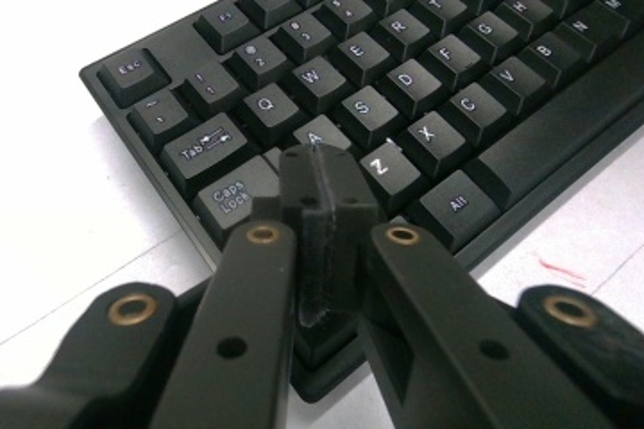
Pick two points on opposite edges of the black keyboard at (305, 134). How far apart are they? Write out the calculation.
True size ≈ 16.1 cm
Edge pixels: (118, 134), (630, 134)
Size in pixels = 630 − 118 = 512 px
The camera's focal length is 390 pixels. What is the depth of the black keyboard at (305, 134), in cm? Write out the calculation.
Depth = focal length × true size / size in pixels = 390 × 16.1 / 512 = 12.3 cm
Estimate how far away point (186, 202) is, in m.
0.111
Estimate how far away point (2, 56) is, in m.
0.157
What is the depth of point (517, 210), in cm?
11.1
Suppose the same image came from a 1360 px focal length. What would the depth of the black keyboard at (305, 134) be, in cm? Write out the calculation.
Depth = focal length × true size / size in pixels = 1360 × 16.1 / 512 = 42.8 cm
